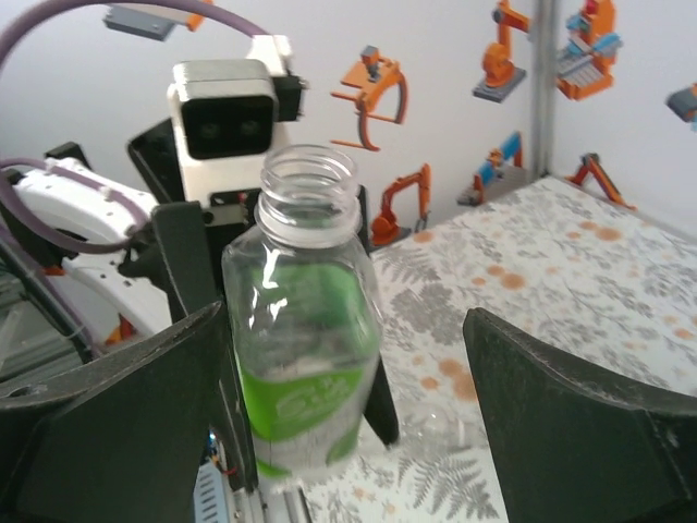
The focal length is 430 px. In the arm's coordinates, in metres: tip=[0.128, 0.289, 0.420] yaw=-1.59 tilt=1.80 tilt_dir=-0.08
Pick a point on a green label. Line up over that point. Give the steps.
Green label: pixel (303, 399)
Where the gripper would land: (345, 314)
Offset right in the image ~ -0.019 m
Offset up in the image ~ -0.019 m
Image right, in the arm's axes = (cos(yaw), sin(yaw)) = (cos(-1.59), sin(-1.59)) = (-0.019, -1.000)
Image up, in the arm's axes = (-sin(yaw), cos(yaw)) = (1.000, -0.019)
Move = offset right * image right + offset up * image up = -0.019 * (-0.019, -1.000) + (-0.019) * (1.000, -0.019) = (-0.019, 0.019) m
Target = tip + move = (0.128, 0.289) + (-0.019, 0.019) = (0.109, 0.308) m
Distance to move = sqrt((-0.019)**2 + 0.019**2) = 0.027 m
Lined up before the move (within 0.02 m)? 0.027 >= 0.02, so no
